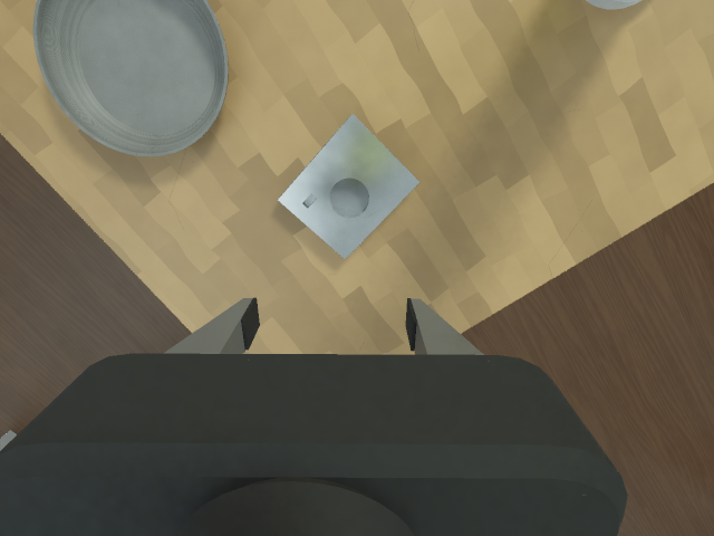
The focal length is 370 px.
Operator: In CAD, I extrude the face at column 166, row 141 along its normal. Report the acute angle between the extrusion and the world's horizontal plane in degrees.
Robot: 45°.
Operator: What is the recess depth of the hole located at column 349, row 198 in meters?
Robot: 0.011 m.
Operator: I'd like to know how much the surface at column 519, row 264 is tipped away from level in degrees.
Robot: 0°.
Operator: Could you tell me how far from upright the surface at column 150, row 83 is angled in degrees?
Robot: 90°.
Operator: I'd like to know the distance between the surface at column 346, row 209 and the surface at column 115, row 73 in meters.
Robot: 0.225 m.
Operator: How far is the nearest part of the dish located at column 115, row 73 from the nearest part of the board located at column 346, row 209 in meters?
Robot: 0.078 m.
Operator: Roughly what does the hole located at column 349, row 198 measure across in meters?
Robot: 0.036 m.
